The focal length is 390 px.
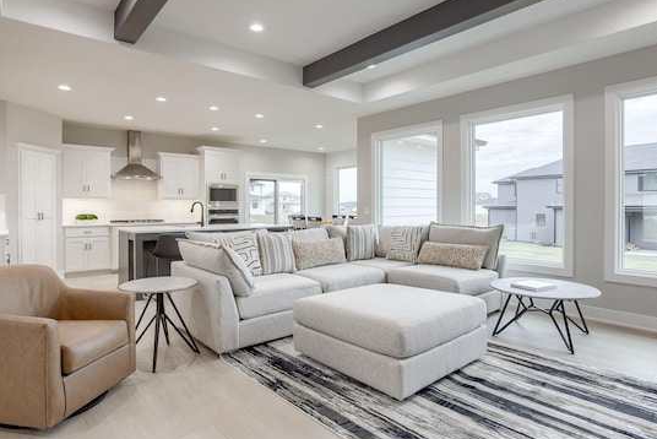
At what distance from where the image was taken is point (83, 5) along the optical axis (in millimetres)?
3324

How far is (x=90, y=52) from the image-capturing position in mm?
3646

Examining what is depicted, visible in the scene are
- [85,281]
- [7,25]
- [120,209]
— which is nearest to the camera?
[7,25]

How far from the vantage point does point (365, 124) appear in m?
6.55

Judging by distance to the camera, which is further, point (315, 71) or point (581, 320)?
point (315, 71)

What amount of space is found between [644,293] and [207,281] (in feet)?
13.6

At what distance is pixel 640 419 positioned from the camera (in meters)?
2.21

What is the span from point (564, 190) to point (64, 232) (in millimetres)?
7503

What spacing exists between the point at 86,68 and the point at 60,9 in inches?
36.7

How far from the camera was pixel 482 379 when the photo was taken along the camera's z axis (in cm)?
270

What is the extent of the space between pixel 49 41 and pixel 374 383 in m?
3.98

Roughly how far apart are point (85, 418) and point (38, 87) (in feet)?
14.6

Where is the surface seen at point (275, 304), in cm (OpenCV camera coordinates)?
(-47, 75, 337)

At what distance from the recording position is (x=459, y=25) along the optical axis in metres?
3.43

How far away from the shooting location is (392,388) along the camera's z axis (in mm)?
2351

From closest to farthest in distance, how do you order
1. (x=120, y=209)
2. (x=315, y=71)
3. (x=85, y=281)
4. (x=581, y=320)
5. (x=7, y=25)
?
1. (x=7, y=25)
2. (x=581, y=320)
3. (x=315, y=71)
4. (x=85, y=281)
5. (x=120, y=209)

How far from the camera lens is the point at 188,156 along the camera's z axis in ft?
26.4

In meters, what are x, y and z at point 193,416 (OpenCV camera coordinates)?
(-0.78, 1.13, 2.20)

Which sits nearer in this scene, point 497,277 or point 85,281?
point 497,277

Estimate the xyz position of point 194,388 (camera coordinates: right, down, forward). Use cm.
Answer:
(-89, 112, 253)

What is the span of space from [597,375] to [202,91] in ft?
16.4

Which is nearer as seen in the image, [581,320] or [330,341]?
[330,341]

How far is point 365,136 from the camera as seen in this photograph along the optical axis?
6.55 m
